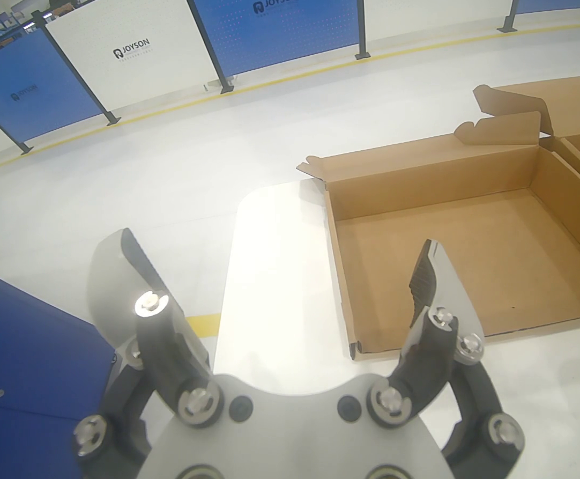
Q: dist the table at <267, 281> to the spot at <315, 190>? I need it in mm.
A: 197
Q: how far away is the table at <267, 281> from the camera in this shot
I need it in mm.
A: 376
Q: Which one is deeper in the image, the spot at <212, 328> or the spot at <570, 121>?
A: spot at <212, 328>
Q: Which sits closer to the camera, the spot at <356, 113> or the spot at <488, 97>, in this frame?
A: spot at <488, 97>
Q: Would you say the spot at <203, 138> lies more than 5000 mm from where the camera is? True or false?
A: False
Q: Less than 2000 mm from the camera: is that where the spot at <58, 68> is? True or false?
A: False
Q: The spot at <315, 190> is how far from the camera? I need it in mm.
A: 474
